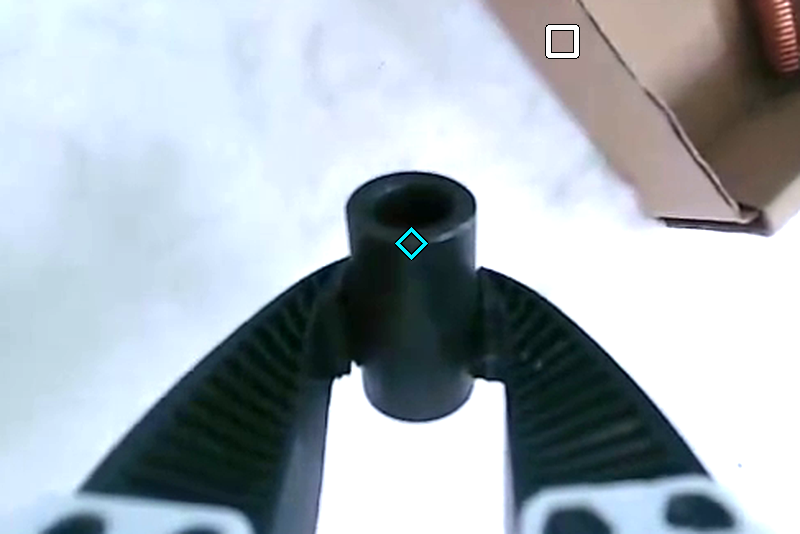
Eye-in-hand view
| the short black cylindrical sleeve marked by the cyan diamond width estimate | 22mm |
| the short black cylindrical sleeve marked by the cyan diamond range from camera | 110mm |
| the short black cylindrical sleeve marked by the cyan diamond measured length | 43mm |
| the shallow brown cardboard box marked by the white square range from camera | 167mm |
